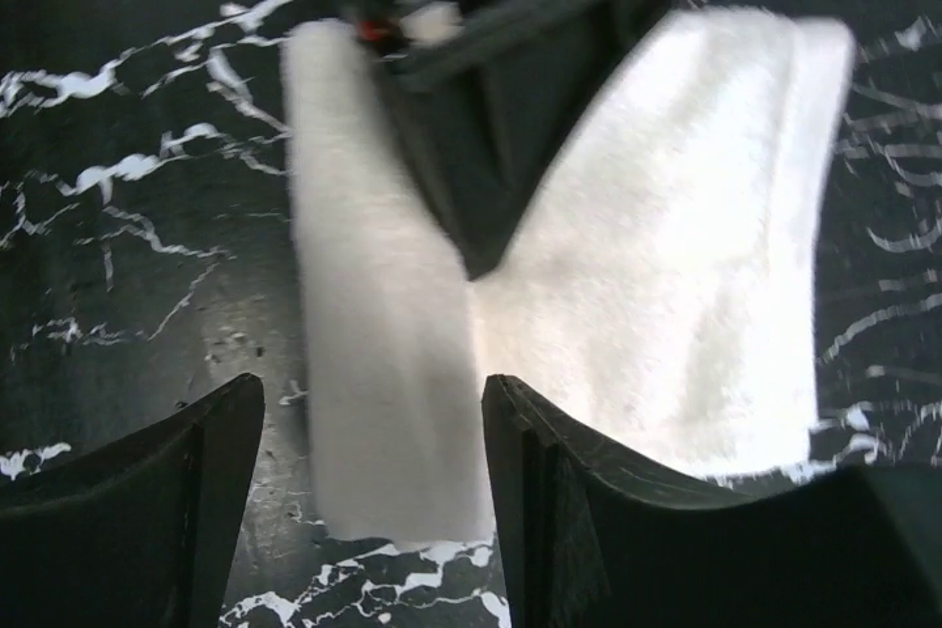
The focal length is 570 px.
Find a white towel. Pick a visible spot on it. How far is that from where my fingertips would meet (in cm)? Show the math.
Where the fingertips would meet: at (372, 385), depth: about 14.9 cm
White towel: at (640, 308), depth: about 19.9 cm
Forward = object depth - fingertip depth = 19.9 - 14.9 = 5.0 cm
Right of the fingertips: about 9.2 cm
Down from the fingertips: about -2.1 cm
Total distance = sqrt(forward^2 + right^2 + down^2) = sqrt(5.0^2 + 9.2^2 + (-2.1)^2) = 10.7 cm
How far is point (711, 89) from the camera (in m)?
0.186
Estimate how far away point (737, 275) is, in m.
0.195
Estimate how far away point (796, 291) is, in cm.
19.6
